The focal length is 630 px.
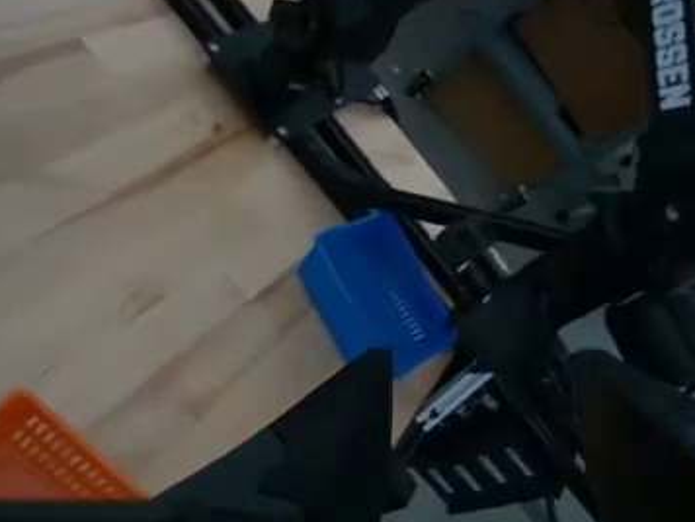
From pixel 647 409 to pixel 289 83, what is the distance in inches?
25.14

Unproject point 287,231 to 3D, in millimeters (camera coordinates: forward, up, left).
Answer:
(656, 29, 57)

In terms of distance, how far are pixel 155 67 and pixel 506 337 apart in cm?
42.9

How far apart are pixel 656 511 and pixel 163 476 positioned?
1.534ft

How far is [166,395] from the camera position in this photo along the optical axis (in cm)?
51.5

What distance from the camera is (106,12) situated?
643 millimetres

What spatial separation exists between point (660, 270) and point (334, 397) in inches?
15.05

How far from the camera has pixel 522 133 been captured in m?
2.355

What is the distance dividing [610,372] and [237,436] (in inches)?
18.91

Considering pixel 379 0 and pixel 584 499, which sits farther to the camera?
pixel 584 499

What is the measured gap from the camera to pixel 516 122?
233.5 centimetres

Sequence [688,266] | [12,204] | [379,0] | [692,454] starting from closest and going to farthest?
1. [692,454]
2. [688,266]
3. [12,204]
4. [379,0]

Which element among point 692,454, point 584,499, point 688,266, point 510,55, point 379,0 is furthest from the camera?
point 510,55

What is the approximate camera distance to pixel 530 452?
72.9cm

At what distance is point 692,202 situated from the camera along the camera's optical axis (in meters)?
0.379

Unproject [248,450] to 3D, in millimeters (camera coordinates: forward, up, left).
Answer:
(71, -21, 10)

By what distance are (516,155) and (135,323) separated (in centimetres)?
211.1

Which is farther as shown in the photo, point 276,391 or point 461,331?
point 276,391

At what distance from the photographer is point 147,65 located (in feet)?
2.109

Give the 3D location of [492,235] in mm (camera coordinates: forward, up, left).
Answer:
(536, 22, -127)

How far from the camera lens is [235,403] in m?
0.545

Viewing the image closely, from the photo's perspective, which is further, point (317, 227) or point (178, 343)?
point (317, 227)

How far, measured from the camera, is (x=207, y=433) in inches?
20.52
